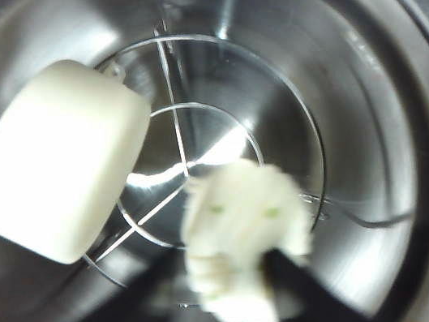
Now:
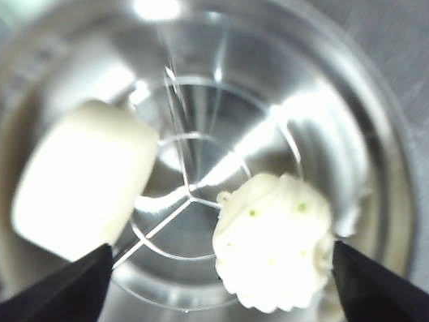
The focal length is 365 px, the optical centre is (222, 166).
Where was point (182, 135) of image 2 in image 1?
[179, 104]
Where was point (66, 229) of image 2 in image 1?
[39, 223]
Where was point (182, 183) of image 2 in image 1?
[179, 160]
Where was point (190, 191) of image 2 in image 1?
[188, 169]
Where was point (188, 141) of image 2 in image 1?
[185, 111]
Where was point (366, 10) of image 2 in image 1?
out of view
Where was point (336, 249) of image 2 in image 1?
on the gripper
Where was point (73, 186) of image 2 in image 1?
[43, 172]
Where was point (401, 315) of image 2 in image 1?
on the gripper
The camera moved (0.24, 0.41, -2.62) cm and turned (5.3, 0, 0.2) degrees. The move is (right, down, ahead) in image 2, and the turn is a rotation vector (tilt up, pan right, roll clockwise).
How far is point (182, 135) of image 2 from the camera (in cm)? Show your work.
Same point in image 1: (179, 104)
Lens distortion: small
Without the rotation = (179, 104) rotated by (-5.3, 0, -0.2) degrees = (179, 138)
Shift in x = 179 − 182 = -3 px, too small to triangulate
Depth by eye ≈ 21.5 cm
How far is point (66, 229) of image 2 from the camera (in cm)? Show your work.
Same point in image 1: (39, 223)
Lens distortion: small
Without the rotation = (39, 223) rotated by (-5.3, 0, -0.2) degrees = (36, 259)
Shift in x = 36 − 66 = -30 px
Pixels from centre = 36 − 222 = -186 px
Depth = (focal length × move right − pixels from centre × move ahead) / shift = (365 × 0.24 − (-186) × (-2.62)) / (-30) = (87.6 − 487.32) / (-30) = -399.72 / (-30) = 13.3 cm
